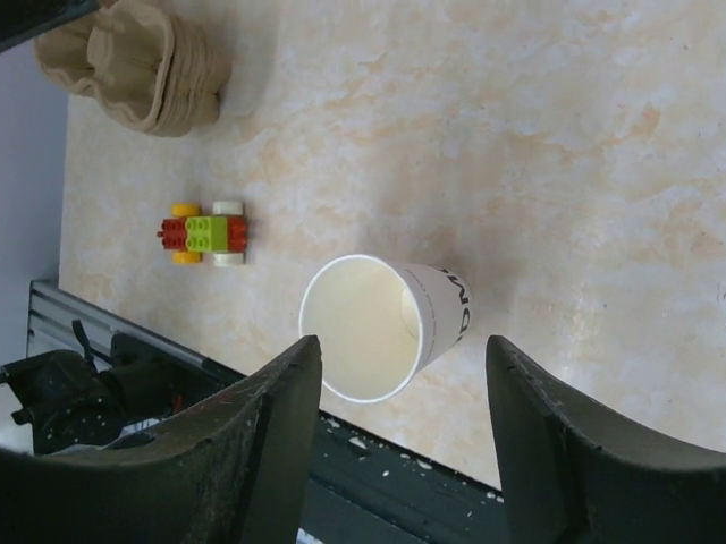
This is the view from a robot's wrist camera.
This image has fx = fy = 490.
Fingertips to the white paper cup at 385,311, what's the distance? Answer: 23.8cm, roughly.
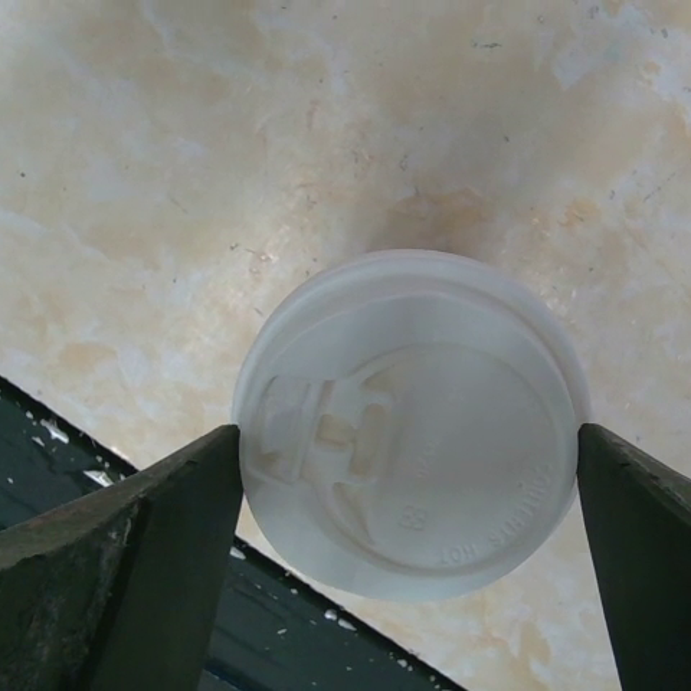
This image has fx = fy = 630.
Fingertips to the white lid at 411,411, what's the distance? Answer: 1.1cm, roughly.
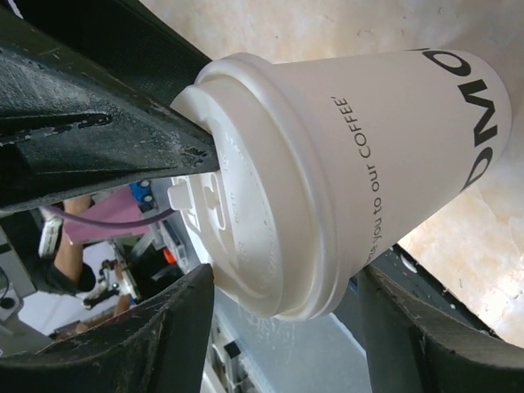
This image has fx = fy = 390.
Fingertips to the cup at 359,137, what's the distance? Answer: 6.4cm, roughly.
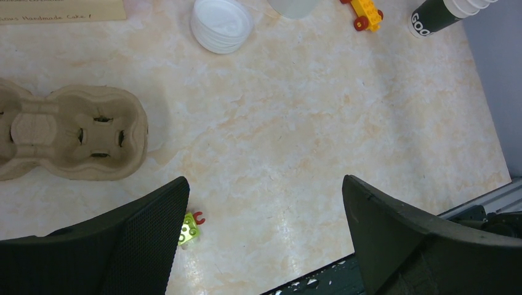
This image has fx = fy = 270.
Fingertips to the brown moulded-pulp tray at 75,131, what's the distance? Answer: 28.2cm, roughly.
